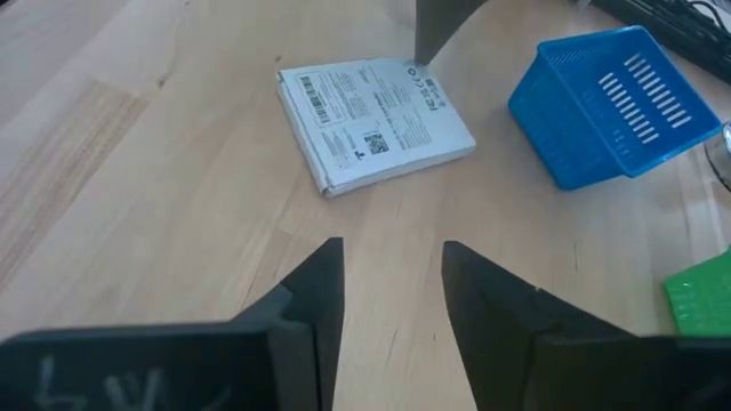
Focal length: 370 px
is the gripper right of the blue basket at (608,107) Nope
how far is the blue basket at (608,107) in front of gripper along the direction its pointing 10.6 inches
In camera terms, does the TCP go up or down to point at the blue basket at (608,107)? Up
